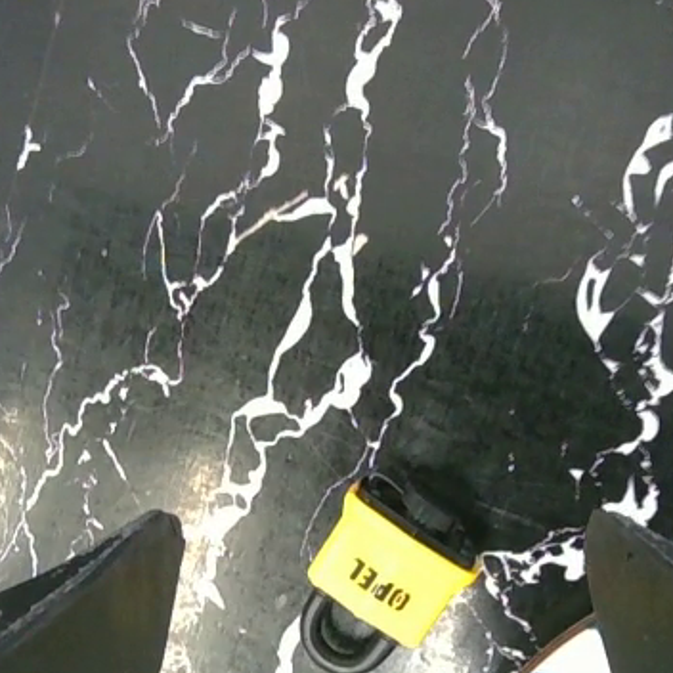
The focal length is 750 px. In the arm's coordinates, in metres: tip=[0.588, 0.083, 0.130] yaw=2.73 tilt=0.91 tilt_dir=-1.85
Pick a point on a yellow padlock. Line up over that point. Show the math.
Yellow padlock: pixel (394, 559)
Going straight down, the gripper lands at: (445, 483)
Gap right in the image ≈ -0.014 m
Gap up in the image ≈ -0.023 m
Image right, in the arm's axes = (cos(yaw), sin(yaw)) = (cos(2.73), sin(2.73)) = (-0.916, 0.400)
Image up, in the arm's axes = (-sin(yaw), cos(yaw)) = (-0.400, -0.916)
Move = gap right × image right + gap up × image up = -0.014 × (-0.916, 0.400) + (-0.023) × (-0.400, -0.916) = (0.022, 0.015) m
Target = tip + move = (0.588, 0.083) + (0.022, 0.015) = (0.610, 0.098) m
Length of the move = √(0.022² + 0.015²) = 0.027 m
Lined up already (within 0.02 m)? 0.027 ≥ 0.02, so no
